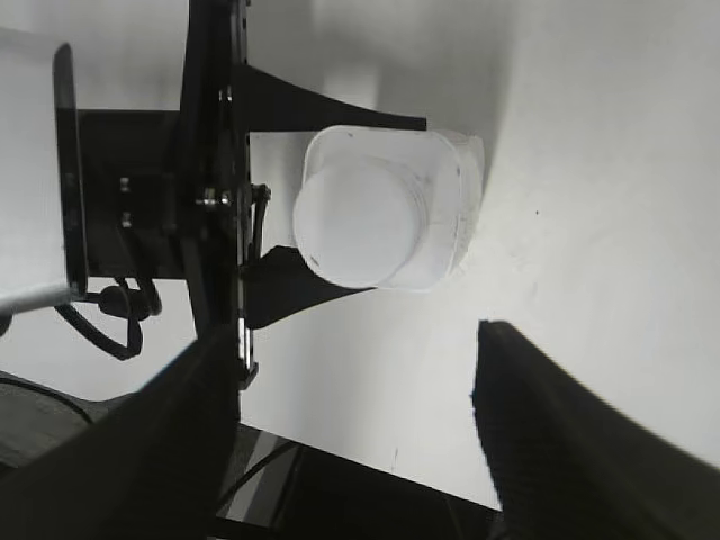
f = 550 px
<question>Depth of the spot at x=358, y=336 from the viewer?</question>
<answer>It's about 12.8in away.</answer>
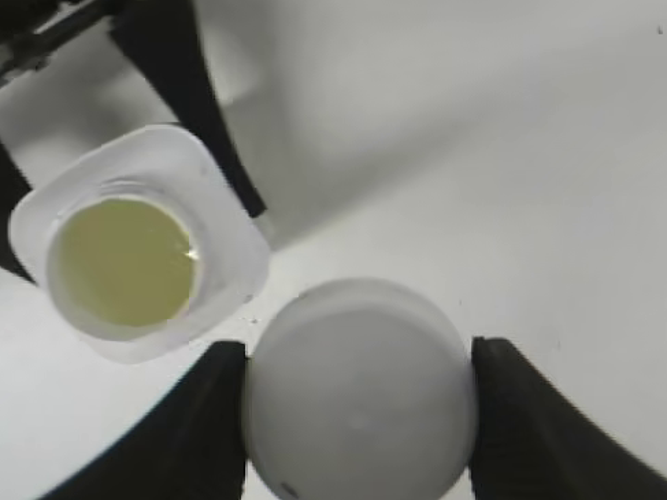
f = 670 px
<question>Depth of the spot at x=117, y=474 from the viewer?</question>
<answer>It's about 3.1in away.</answer>
